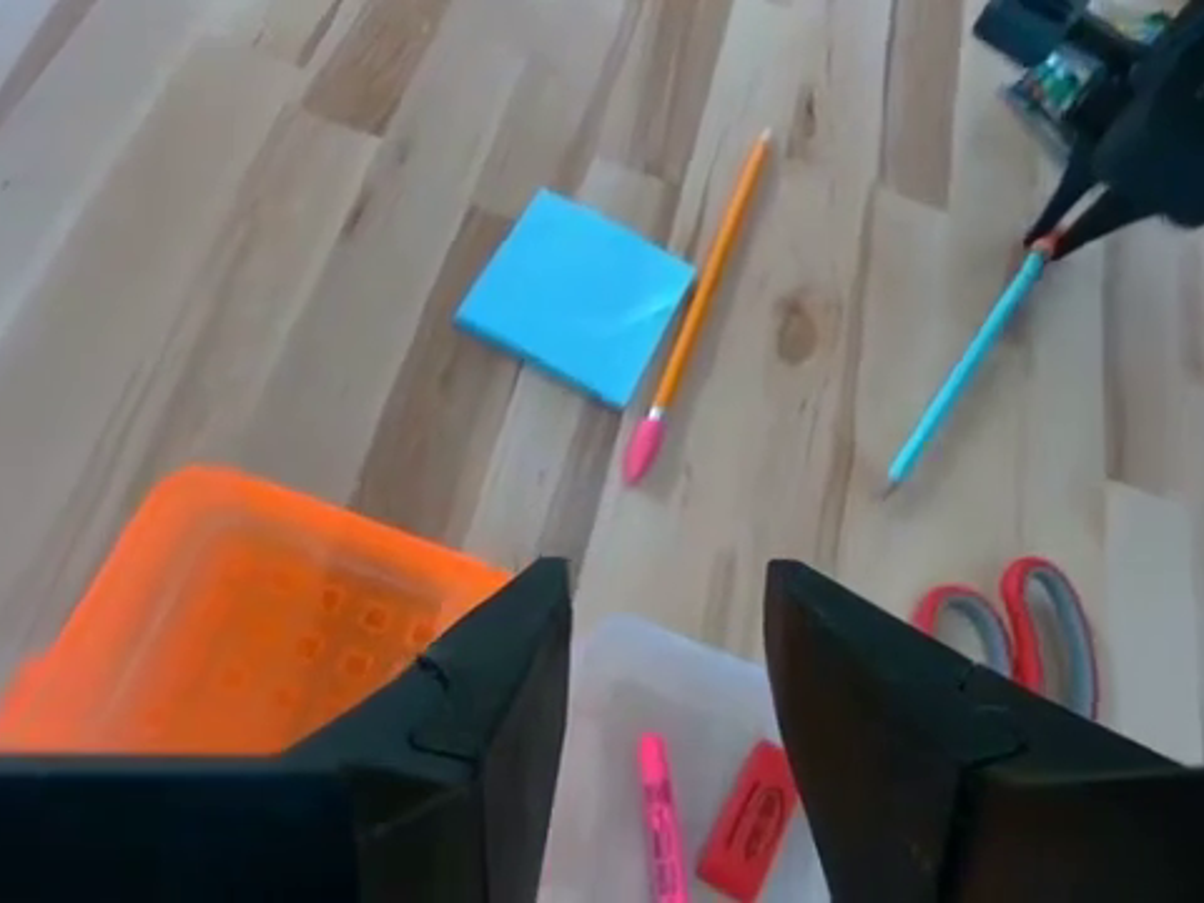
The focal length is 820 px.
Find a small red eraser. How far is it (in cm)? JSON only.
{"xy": [756, 816], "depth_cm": 27.3}
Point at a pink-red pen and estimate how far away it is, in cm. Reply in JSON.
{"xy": [665, 854], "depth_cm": 26.3}
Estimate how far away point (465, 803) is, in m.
0.053
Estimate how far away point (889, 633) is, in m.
0.083
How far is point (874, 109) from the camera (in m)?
0.429
